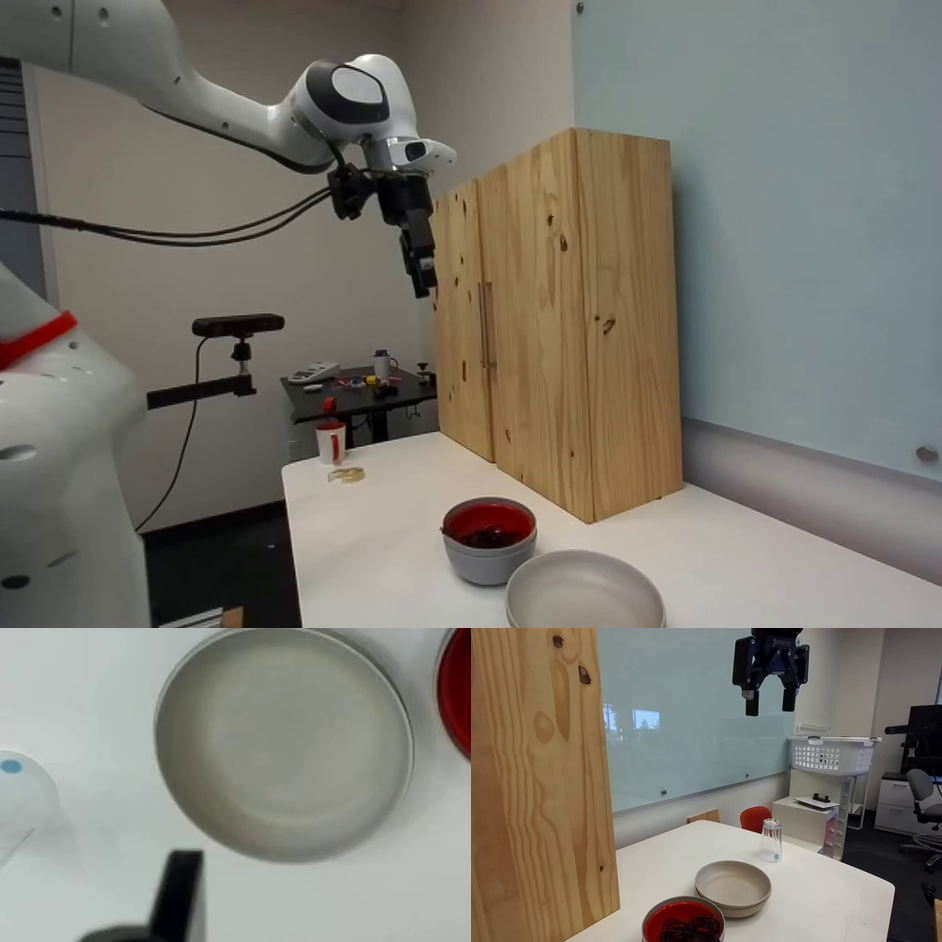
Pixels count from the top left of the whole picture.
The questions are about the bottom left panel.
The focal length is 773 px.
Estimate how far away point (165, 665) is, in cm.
68.7
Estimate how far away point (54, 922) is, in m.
0.851
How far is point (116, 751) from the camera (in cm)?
73.6
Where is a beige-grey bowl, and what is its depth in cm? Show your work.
Position in the image: (284, 740)
Edge pixels: (155, 742), (413, 742)
Apparent span = 413 - 155 = 258 px
Physical span: about 22.3 cm
Depth = focal length * physical span / apparent span = 773 * 22.3 / 258 = 66.8 cm
